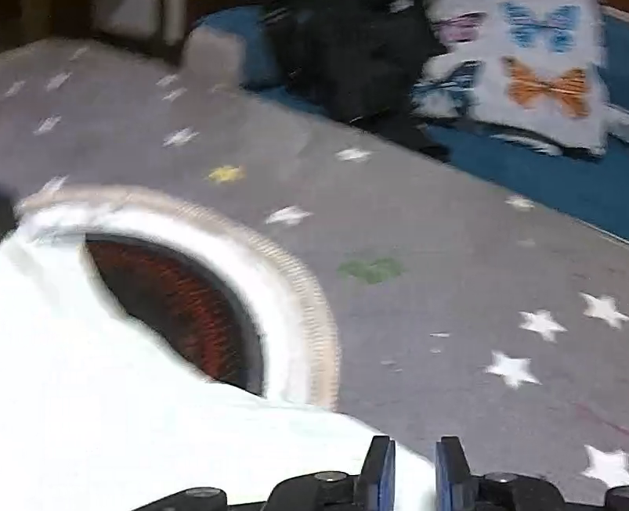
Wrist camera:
- line length the spot at x=400, y=431 to the spot at x=2, y=330 (cm): 22
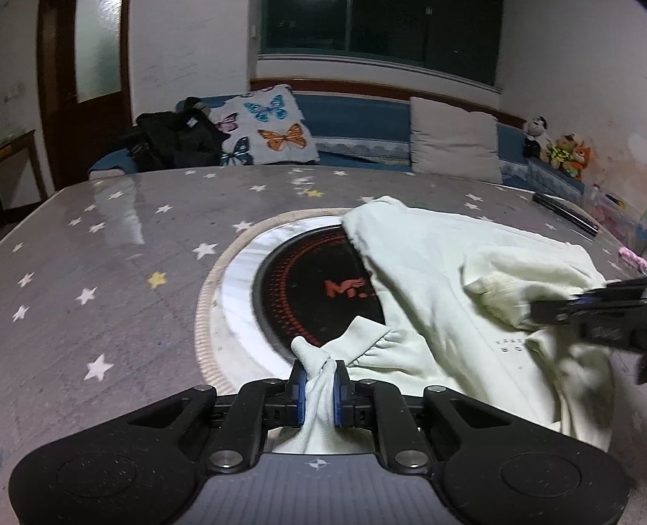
- line length the spot at x=414, y=147 to the spot at x=193, y=332 (cm): 178
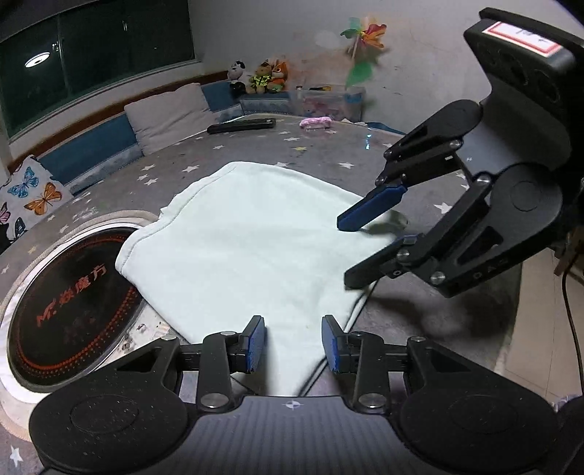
- line length the spot at x=254, y=305 to the spot at x=425, y=332 (cm): 12
